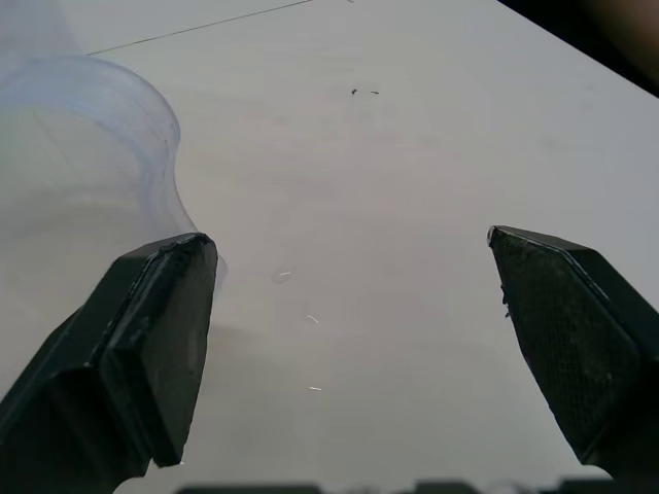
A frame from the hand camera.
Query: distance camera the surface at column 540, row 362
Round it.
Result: 8 cm
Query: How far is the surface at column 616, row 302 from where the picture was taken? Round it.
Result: 6 cm
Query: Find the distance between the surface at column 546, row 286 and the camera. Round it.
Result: 7 cm
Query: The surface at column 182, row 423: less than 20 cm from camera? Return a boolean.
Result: true
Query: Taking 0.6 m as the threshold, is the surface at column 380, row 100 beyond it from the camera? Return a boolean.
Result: false
